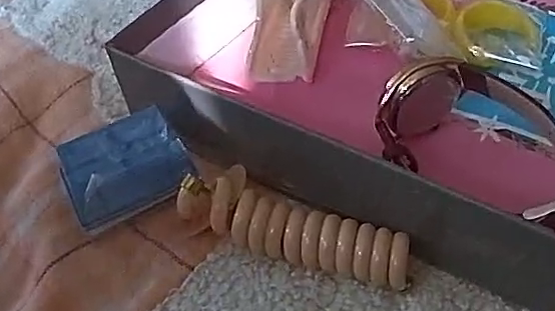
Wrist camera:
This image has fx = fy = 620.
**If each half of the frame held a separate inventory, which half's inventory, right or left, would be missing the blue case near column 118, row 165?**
Right

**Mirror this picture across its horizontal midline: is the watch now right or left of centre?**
Right

